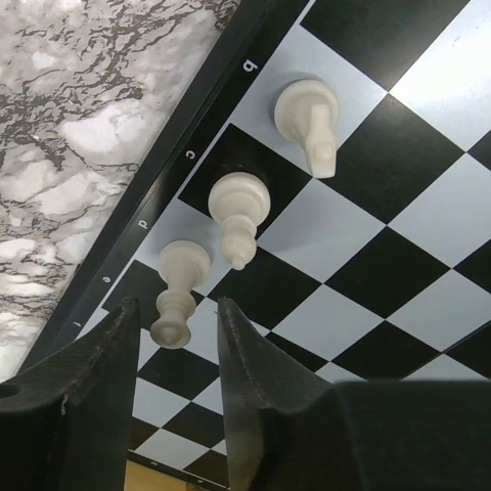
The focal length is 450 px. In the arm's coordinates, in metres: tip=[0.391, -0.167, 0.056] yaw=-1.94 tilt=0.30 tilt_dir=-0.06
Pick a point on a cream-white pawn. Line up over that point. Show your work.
Cream-white pawn: at (184, 260)
Where the gripper would land: (177, 306)
Error right in the picture ≈ 0.001 m
Error up in the picture ≈ 0.009 m
Picture right, in the arm's axes = (cos(yaw), sin(yaw)) = (cos(-1.94), sin(-1.94)) = (-0.361, -0.933)
Picture up, in the arm's axes = (-sin(yaw), cos(yaw)) = (0.933, -0.361)
Move = error right · picture right + error up · picture up = 0.001 · (-0.361, -0.933) + 0.009 · (0.933, -0.361) = (0.008, -0.004) m
Goal = tip + move = (0.391, -0.167) + (0.008, -0.004) = (0.399, -0.171) m
Length of the move = √(0.008² + (-0.004)²) = 0.009 m
Lined up before moving (within 0.02 m)? 0.009 < 0.02, so yes
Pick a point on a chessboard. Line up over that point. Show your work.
Chessboard: at (438, 270)
Where the gripper would land: (177, 306)
Error right in the picture ≈ 0.091 m
Error up in the picture ≈ 0.006 m
Picture right, in the arm's axes = (cos(yaw), sin(yaw)) = (cos(-1.94), sin(-1.94)) = (-0.361, -0.933)
Picture up, in the arm's axes = (-sin(yaw), cos(yaw)) = (0.933, -0.361)
Move = error right · picture right + error up · picture up = 0.091 · (-0.361, -0.933) + 0.006 · (0.933, -0.361) = (-0.027, -0.087) m
Goal = tip + move = (0.391, -0.167) + (-0.027, -0.087) = (0.364, -0.254) m
Length of the move = √((-0.027)² + (-0.087)²) = 0.091 m
Lined up before moving (within 0.02 m)? 0.091 ≥ 0.02, so no
